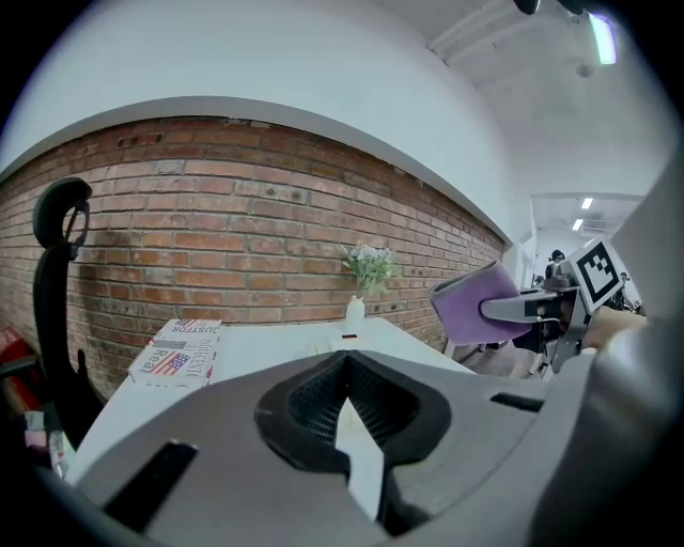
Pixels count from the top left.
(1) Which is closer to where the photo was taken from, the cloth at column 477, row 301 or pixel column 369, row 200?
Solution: cloth at column 477, row 301
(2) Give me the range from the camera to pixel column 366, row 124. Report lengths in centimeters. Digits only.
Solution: 42.1
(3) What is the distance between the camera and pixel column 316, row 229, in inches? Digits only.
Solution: 21.7
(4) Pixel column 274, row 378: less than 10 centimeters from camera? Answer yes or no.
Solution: Yes
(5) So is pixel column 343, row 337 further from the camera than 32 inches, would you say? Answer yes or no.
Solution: No
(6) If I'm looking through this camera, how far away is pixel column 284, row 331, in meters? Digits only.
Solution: 0.500
